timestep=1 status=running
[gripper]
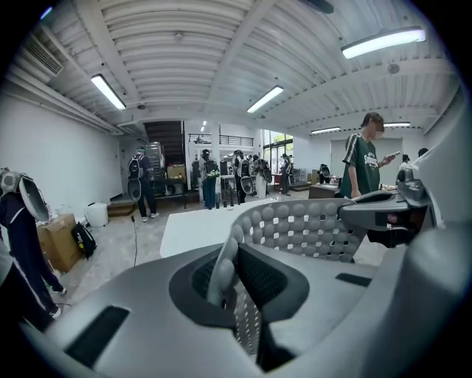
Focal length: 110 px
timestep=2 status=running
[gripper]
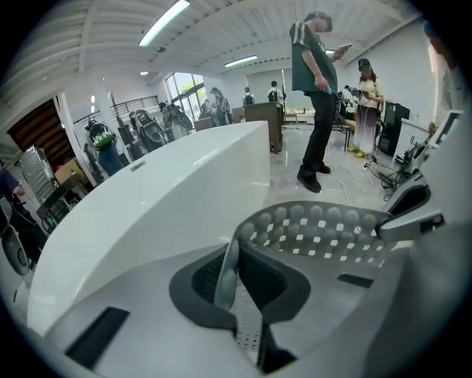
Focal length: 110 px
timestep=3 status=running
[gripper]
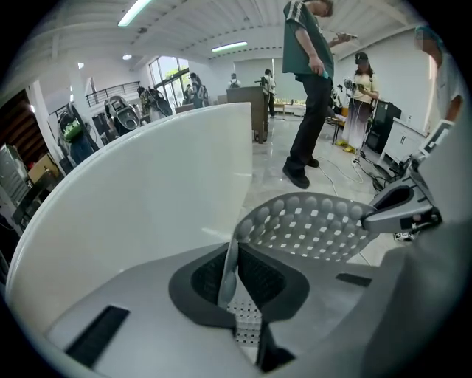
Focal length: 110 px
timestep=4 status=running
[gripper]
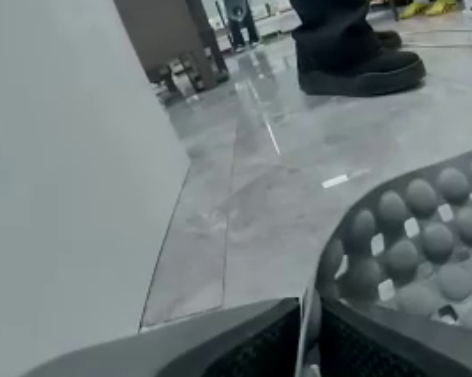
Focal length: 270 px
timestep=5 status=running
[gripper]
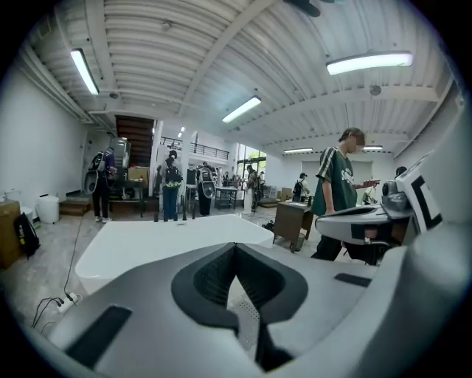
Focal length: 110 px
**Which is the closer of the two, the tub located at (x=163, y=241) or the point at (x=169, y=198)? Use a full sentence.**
Of the point at (x=169, y=198) and the tub located at (x=163, y=241), the one nearer the lens is the tub located at (x=163, y=241).

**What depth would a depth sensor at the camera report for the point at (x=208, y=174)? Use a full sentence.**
Relative to the camera, the point at (x=208, y=174) sits at a depth of 2.85 metres.

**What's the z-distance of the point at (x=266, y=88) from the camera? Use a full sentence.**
The point at (x=266, y=88) appears at a camera distance of 1.68 metres.

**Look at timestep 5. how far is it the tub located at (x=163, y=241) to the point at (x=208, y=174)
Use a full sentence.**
Between the tub located at (x=163, y=241) and the point at (x=208, y=174), the distance is 2.30 metres.

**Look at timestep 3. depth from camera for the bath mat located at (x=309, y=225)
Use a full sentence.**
From where the picture was taken, the bath mat located at (x=309, y=225) is about 0.15 metres away.

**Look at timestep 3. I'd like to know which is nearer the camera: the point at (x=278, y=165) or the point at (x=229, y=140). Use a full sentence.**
The point at (x=278, y=165) and the point at (x=229, y=140) differ in depth, and the closer of them is the point at (x=229, y=140).

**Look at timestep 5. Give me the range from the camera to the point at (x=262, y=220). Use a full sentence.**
The camera is separated from the point at (x=262, y=220) by 3.15 metres.

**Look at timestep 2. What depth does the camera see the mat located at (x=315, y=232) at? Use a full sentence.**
The estimated depth of the mat located at (x=315, y=232) from the camera is 0.14 metres.

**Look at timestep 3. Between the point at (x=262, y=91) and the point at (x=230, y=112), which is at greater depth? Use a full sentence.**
Between the point at (x=262, y=91) and the point at (x=230, y=112), the more distant from the lens is the point at (x=262, y=91).

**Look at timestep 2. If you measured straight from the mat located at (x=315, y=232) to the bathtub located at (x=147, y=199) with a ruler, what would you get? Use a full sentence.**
The distance of the mat located at (x=315, y=232) from the bathtub located at (x=147, y=199) is about 0.26 metres.

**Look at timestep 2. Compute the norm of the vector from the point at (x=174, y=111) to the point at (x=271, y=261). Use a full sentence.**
In the real scene, the point at (x=174, y=111) and the point at (x=271, y=261) are separated by 3.25 metres, point to point.

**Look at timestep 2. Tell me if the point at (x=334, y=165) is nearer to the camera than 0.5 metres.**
No.

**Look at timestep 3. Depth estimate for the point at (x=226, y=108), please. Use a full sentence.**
From the lens, the point at (x=226, y=108) is about 0.31 metres away.

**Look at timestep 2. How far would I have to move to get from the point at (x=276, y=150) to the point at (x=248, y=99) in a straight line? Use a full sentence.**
A string stretched from the point at (x=276, y=150) to the point at (x=248, y=99) would measure 3.61 metres.

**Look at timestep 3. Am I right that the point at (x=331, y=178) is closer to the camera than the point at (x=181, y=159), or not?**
No.

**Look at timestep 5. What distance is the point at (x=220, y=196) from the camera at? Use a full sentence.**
The camera is separated from the point at (x=220, y=196) by 3.83 metres.

